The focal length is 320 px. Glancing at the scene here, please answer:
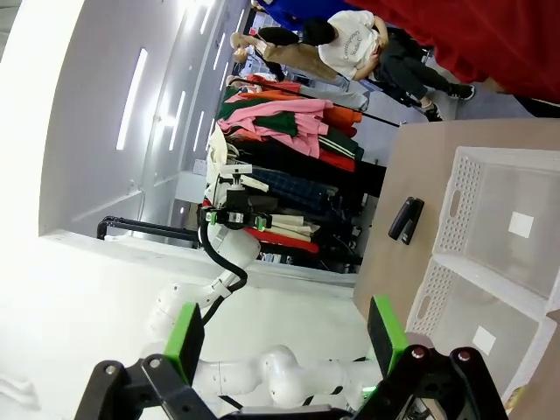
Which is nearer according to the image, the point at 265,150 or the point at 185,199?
the point at 265,150

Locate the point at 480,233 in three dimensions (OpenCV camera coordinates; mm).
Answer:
(377, 35, 516)

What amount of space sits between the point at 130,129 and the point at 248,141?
1751mm

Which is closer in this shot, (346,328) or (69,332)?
(69,332)

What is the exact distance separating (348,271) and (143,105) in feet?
8.828

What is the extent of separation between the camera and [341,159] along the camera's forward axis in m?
1.805

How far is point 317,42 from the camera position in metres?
1.724

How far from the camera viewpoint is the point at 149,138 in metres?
3.497

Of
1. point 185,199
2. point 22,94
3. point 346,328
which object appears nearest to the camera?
point 22,94

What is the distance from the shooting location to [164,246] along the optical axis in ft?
7.191

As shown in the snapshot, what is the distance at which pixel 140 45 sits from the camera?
2.446m

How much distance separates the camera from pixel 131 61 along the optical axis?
239.6 centimetres

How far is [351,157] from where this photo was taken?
1.815 m

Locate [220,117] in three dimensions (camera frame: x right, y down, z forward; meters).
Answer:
(-0.358, -0.580, 1.817)

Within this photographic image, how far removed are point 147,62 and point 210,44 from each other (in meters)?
2.549

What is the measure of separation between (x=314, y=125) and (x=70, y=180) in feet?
5.540

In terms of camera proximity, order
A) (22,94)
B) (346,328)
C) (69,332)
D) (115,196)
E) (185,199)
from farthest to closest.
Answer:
(185,199) → (115,196) → (346,328) → (69,332) → (22,94)

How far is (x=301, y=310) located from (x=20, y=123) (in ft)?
6.980

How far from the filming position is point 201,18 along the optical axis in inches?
159.35

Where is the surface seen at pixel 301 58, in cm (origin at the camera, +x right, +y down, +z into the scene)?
(17.8, -135.3, 251.5)

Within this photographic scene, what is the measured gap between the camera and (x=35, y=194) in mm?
1474

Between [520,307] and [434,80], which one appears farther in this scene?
[434,80]

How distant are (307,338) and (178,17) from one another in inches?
147.36
